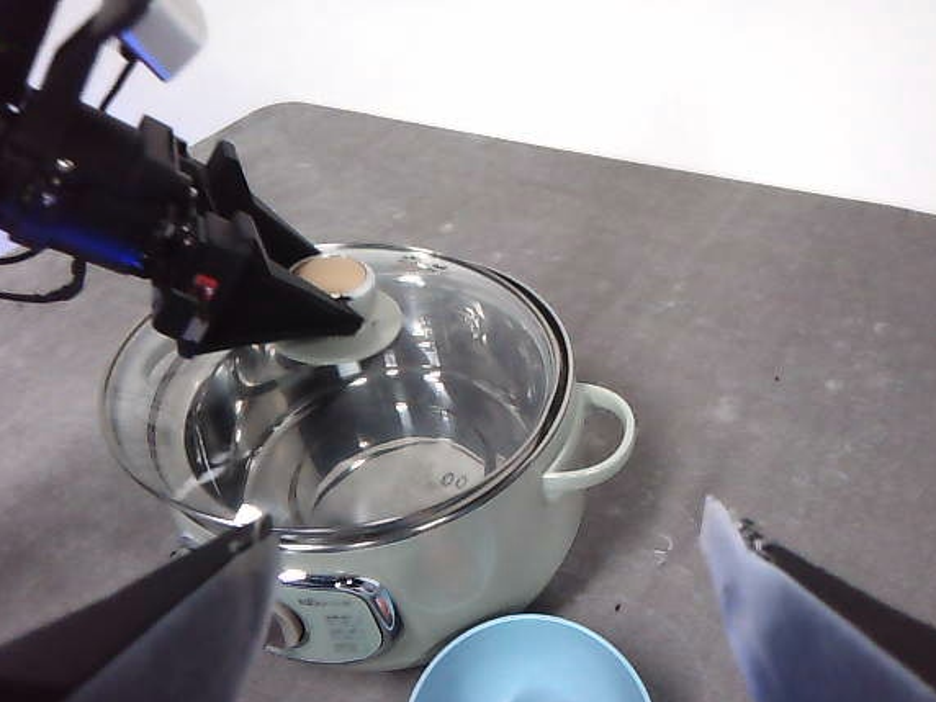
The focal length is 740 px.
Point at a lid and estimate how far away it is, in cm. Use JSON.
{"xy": [355, 450], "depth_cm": 50.1}
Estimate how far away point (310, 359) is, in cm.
39.2
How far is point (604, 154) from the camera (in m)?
0.848
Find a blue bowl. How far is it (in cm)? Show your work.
Position in the image: (514, 666)
Edge pixels: (409, 699), (648, 699)
Apparent size = 648 - 409 = 239 px
Physical size: about 11.5 cm
Depth = focal length * physical size / apparent size = 740 * 11.5 / 239 = 35.6 cm
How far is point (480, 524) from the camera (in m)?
0.352
